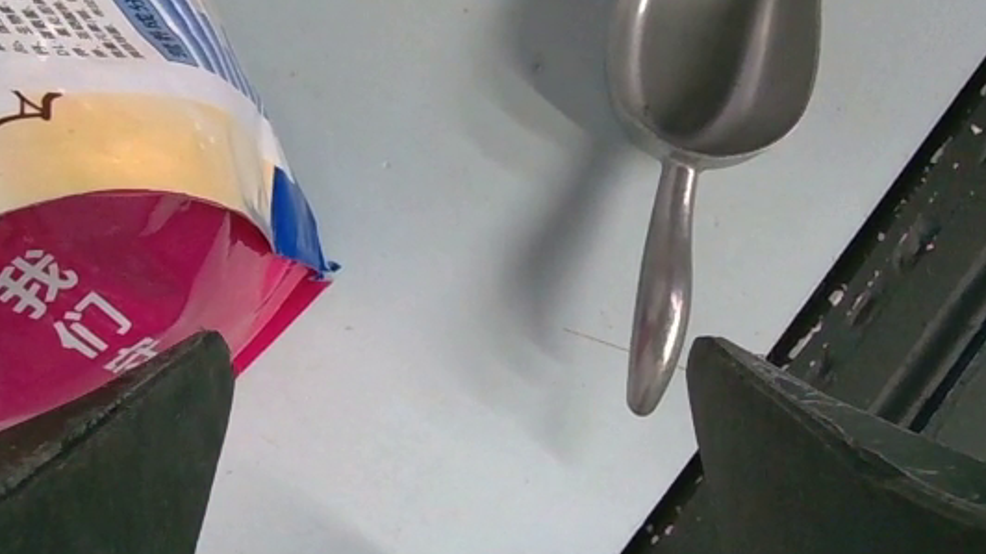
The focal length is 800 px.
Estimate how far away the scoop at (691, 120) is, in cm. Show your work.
Real size ≈ 6.4 cm
Edges: (613, 105), (781, 138)
Size in the image = √((781 − 613)² + (138 − 105)²) = 171 px
Distance from the camera = focal length × real size / size in the image = 800 × 6.4 / 171 = 29.9 cm
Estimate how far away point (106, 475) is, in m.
0.099
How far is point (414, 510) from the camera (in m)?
0.318
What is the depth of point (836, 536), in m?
0.091
